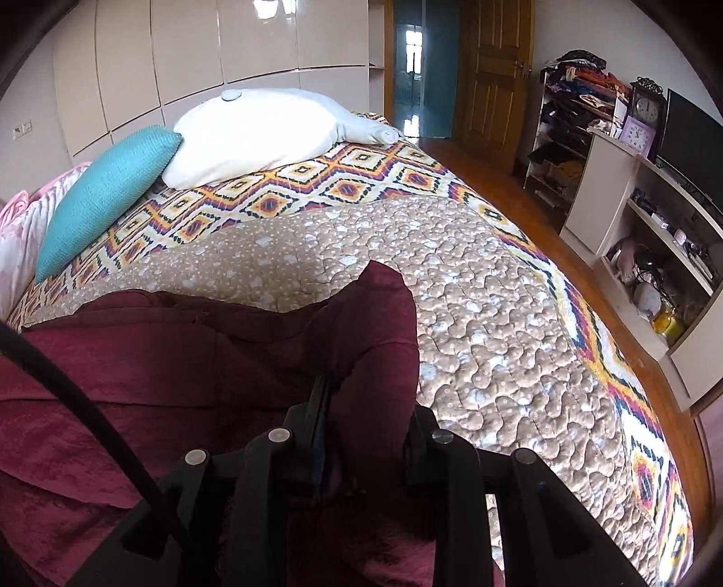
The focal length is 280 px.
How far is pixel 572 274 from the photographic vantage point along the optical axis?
1.041 m

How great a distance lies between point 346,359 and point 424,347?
103 millimetres

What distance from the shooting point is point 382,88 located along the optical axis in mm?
1744

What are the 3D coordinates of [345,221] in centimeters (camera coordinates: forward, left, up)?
(32.0, 1.4, 10.7)

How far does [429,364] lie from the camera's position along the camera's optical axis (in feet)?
0.616

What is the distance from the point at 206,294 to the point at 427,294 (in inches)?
8.17

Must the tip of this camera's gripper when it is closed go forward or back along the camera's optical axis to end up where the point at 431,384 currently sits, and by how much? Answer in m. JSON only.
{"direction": "forward", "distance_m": 0.049}

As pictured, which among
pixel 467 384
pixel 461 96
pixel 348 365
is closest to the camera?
pixel 348 365

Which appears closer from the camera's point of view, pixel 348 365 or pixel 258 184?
pixel 348 365

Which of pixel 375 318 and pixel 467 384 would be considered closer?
pixel 375 318

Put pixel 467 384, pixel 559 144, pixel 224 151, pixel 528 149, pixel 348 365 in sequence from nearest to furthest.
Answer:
1. pixel 348 365
2. pixel 467 384
3. pixel 224 151
4. pixel 559 144
5. pixel 528 149

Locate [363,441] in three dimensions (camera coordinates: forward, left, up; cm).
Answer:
(8.2, -0.2, -4.1)

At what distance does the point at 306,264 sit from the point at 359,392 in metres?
0.196

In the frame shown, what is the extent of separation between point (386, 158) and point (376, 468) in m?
0.538

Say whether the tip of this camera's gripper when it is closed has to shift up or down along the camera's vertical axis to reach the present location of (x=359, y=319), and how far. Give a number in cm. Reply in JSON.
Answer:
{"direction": "up", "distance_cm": 3.3}

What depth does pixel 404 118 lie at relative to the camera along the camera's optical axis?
2.258 meters

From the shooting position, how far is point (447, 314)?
21.8 centimetres

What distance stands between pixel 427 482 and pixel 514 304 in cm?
21.2

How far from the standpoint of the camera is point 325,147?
49.4 cm

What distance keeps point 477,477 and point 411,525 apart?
1.11 inches

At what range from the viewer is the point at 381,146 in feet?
1.770

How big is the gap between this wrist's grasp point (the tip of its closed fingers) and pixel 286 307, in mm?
125

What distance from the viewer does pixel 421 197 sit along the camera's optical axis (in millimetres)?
352

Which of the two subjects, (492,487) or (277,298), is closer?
(492,487)

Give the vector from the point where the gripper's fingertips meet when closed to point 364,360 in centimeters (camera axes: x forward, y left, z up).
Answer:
(-2.8, -0.2, 1.8)

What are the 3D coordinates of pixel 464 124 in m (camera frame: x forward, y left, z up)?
(2.130, -1.047, 1.824)

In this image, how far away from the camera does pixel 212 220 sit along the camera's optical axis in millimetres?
360
